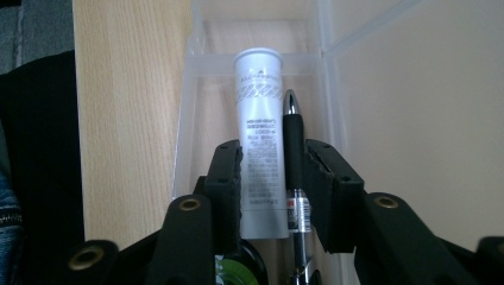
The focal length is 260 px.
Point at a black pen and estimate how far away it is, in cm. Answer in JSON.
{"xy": [298, 206], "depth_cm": 9.5}
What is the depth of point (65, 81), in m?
0.247
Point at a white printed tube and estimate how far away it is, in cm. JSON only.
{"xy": [258, 62], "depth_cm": 12.4}
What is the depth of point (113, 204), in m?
0.133
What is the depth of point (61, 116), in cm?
23.6
